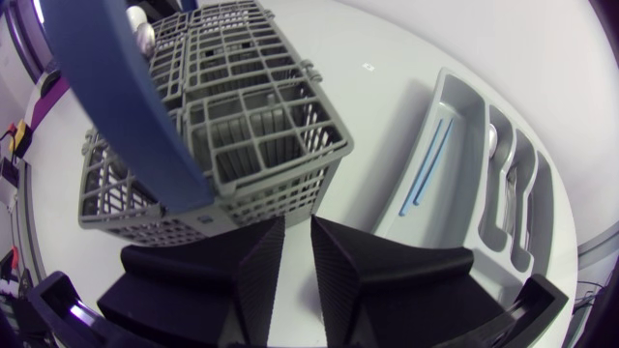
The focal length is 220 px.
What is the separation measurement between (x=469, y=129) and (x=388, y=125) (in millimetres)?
136

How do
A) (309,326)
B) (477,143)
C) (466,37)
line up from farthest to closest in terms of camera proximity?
1. (466,37)
2. (477,143)
3. (309,326)

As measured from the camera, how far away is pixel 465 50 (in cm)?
37.0

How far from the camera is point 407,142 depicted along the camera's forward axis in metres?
0.250

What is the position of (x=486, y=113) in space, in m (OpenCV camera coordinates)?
(0.254, -0.068, 0.216)

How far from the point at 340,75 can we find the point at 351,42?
12.2 centimetres

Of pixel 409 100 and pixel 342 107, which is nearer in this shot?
pixel 342 107

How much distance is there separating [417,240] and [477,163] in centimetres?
11.3

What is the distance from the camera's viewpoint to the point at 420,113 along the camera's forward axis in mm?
280

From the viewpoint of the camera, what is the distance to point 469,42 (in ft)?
1.136

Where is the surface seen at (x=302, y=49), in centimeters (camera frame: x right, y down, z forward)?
(0.3, -19.2, 33.8)

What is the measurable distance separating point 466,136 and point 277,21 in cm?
41.6

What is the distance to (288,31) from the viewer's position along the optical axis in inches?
14.66

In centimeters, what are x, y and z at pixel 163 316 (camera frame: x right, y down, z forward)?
(-3.0, 3.4, 3.2)

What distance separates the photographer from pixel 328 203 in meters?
0.207

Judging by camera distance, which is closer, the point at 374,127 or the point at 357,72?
the point at 374,127

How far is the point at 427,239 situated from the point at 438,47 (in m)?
0.484

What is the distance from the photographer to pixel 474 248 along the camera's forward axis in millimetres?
142

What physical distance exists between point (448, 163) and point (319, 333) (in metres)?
0.244

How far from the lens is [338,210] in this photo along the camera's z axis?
0.669 feet

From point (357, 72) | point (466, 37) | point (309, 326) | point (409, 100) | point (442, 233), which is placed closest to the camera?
point (309, 326)

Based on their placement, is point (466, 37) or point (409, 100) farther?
point (466, 37)

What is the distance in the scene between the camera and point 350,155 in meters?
0.236
